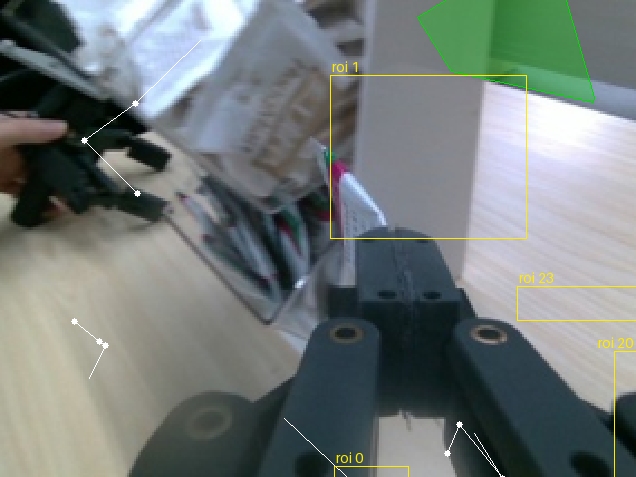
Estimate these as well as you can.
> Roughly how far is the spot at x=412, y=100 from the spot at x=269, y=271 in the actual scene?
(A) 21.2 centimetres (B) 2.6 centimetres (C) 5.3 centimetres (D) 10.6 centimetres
(D) 10.6 centimetres
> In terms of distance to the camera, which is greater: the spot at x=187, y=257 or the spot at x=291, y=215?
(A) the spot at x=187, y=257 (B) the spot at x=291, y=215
(A) the spot at x=187, y=257
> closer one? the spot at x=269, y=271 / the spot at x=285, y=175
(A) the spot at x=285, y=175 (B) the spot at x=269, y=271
(A) the spot at x=285, y=175
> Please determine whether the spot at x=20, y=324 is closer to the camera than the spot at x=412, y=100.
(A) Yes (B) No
(B) No
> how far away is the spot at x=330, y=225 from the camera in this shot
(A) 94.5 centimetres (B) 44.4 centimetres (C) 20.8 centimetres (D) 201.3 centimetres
(C) 20.8 centimetres
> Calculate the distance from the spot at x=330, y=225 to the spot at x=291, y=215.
2.0 centimetres.
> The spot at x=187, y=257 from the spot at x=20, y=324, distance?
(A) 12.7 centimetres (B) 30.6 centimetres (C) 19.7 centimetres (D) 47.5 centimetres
(A) 12.7 centimetres
